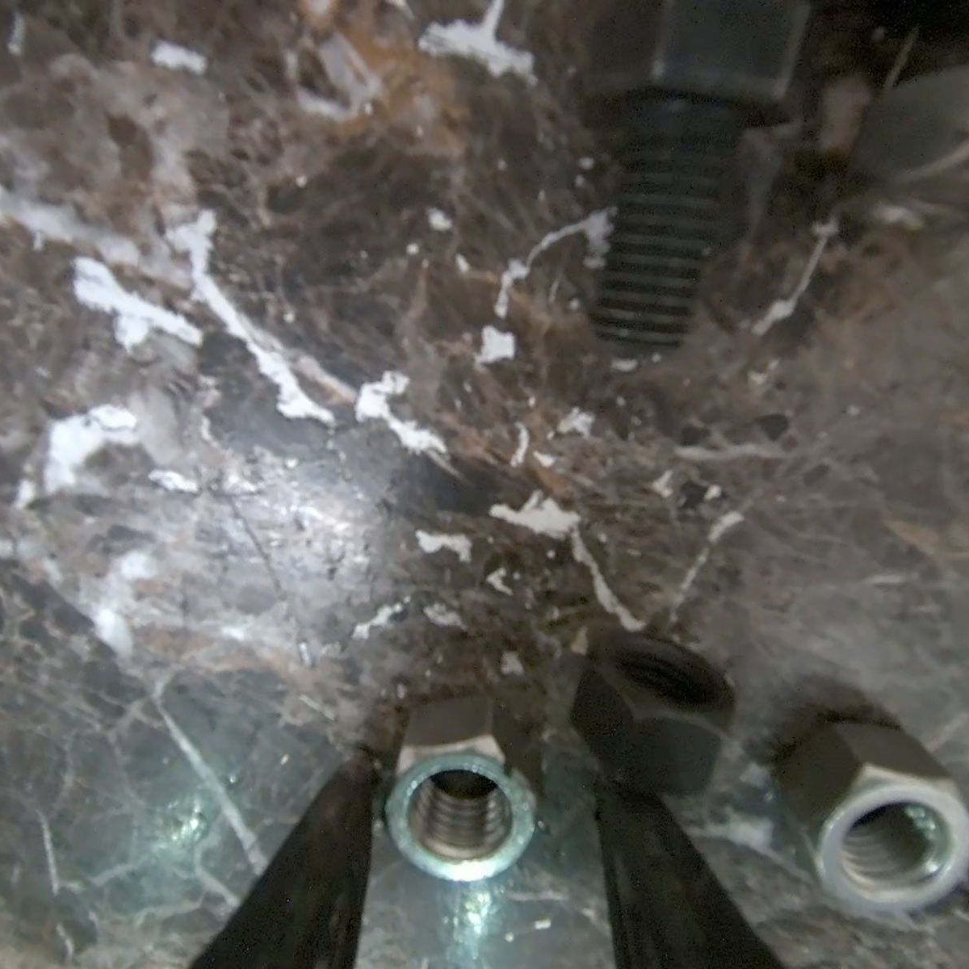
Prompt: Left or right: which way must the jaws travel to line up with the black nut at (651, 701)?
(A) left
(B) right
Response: B

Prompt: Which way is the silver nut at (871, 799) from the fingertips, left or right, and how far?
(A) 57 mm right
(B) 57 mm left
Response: A

